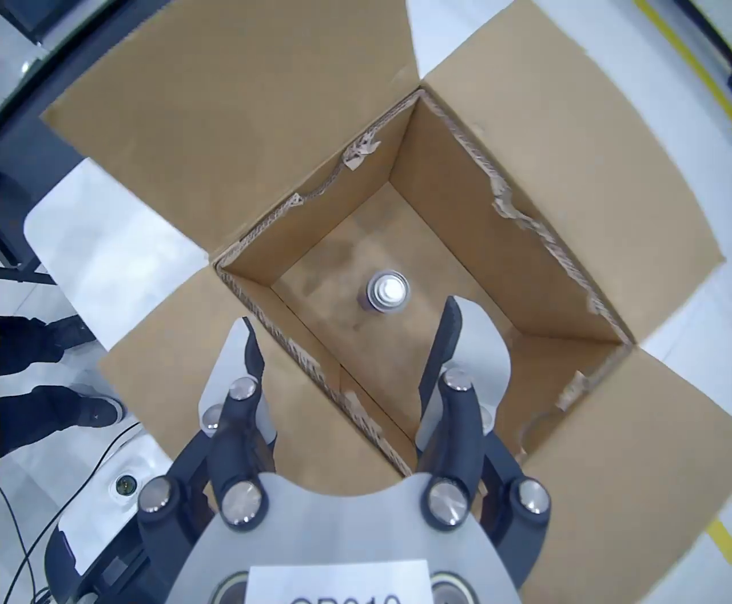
What depth does the camera see the spot at (531, 378) at?
[A] 25.9 inches
[B] 117.1 inches
[C] 12.2 inches
[D] 55.1 inches
C
Depth estimate for the small capped bottle at (388, 291), please.
[A] 24.2 inches
[B] 11.2 inches
[C] 52.2 inches
[D] 5.2 inches
B
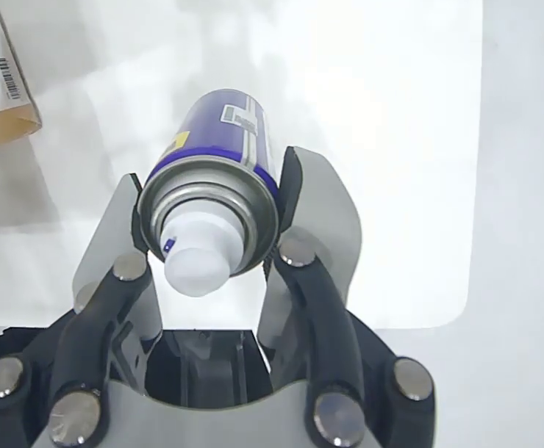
What depth does the camera see the spot at (382, 90) at?
[A] 4.6 inches
[B] 9.4 inches
B
Depth estimate for the blue spray can at (225, 137), please.
[A] 4.5 inches
[B] 2.5 inches
A
